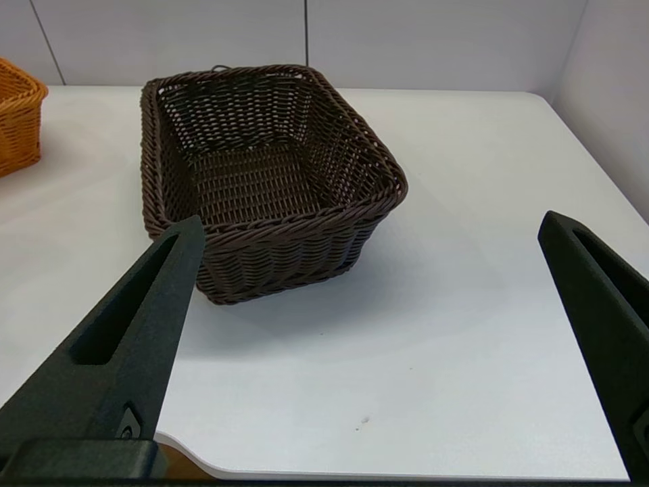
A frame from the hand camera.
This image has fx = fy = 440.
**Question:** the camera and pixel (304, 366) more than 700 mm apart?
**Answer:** no

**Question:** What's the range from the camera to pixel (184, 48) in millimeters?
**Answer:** about 693 mm

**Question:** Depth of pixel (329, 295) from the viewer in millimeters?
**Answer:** about 368 mm

